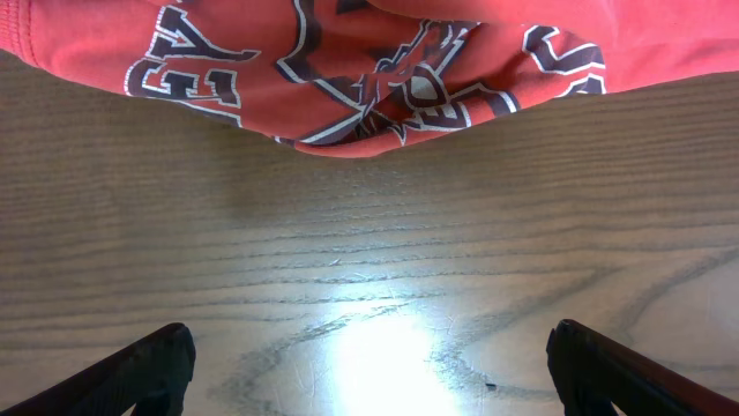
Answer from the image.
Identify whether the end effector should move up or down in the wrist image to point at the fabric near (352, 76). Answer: Up
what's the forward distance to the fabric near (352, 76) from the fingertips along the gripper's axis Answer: 3.9 in
